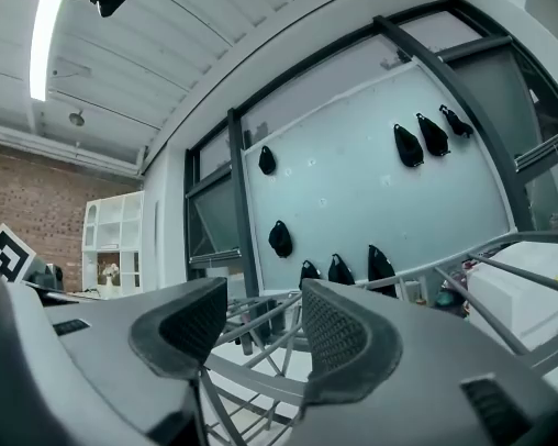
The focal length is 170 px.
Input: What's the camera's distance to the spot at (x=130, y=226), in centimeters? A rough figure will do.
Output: Estimated at 144 cm.
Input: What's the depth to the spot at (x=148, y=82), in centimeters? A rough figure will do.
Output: About 107 cm from the camera.
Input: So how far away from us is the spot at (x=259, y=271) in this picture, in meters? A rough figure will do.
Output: The camera is 1.27 m from the spot at (x=259, y=271).
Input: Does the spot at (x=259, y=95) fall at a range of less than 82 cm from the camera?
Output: nope
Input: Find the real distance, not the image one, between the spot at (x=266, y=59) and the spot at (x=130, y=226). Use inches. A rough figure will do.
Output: Estimated: 86 in.
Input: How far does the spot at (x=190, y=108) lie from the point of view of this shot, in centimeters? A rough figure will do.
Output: Around 140 cm.
